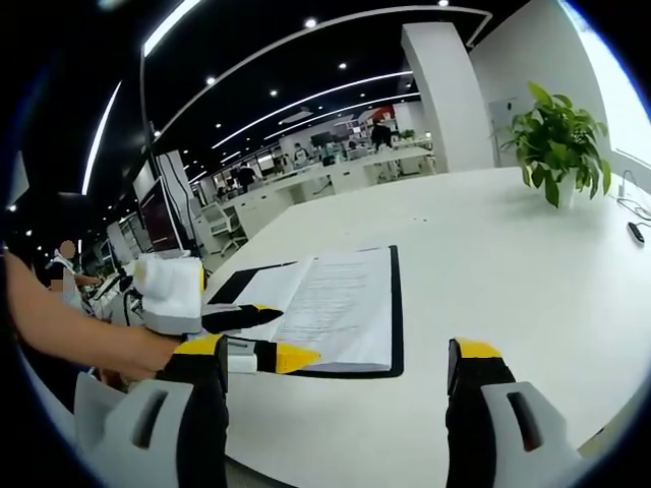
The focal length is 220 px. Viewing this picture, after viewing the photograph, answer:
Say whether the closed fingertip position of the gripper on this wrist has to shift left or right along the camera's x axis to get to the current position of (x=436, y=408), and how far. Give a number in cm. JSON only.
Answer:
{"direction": "right", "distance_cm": 10.4}

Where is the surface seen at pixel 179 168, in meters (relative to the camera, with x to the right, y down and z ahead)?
(-3.332, -1.737, 3.514)

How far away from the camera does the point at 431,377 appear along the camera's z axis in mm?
195

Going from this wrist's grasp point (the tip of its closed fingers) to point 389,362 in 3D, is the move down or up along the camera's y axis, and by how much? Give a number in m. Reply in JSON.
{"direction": "down", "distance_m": 0.074}

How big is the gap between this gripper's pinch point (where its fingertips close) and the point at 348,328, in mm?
175

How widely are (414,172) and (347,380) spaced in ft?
16.202

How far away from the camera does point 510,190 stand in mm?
561

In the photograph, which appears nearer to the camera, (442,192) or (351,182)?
(442,192)

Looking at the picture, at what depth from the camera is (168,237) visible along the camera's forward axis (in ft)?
1.744

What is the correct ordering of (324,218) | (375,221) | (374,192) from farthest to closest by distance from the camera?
(374,192) > (324,218) > (375,221)

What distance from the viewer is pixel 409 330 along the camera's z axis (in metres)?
0.268

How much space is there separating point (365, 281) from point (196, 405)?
346 millimetres

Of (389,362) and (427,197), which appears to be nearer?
(389,362)

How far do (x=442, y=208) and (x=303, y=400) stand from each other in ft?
1.999

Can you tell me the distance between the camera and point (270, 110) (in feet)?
14.122

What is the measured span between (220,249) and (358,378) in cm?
348.6

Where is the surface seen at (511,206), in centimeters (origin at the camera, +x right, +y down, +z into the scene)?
(52.2, -12.3, 46.5)

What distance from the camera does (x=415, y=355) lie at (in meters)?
0.231

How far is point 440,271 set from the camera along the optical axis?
353mm

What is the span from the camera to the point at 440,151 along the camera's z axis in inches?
93.54

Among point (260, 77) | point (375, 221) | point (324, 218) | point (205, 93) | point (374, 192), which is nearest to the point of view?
point (375, 221)

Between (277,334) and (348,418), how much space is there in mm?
184

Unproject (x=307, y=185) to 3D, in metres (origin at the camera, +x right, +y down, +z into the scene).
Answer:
(-0.459, -1.103, 3.619)

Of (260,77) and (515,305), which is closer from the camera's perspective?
(515,305)

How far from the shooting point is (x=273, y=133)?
541.7 centimetres

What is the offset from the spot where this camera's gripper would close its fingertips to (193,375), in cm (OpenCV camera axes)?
(-8.3, 1.0, -4.0)

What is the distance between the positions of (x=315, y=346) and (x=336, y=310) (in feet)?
0.249
